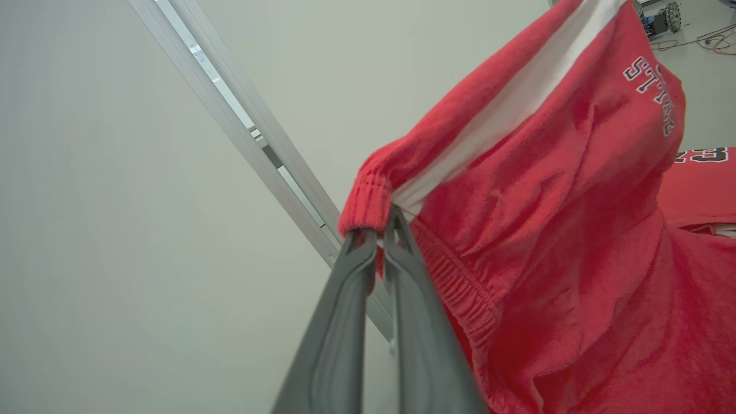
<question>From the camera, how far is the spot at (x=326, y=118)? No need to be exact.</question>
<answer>Approx. 54 cm.</answer>
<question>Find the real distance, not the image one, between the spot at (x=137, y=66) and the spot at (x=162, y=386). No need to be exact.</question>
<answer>Approx. 51 cm.</answer>
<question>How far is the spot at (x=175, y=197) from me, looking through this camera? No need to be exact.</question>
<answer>Approx. 44 cm.</answer>
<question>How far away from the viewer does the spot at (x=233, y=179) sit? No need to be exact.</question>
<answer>Approx. 48 cm.</answer>
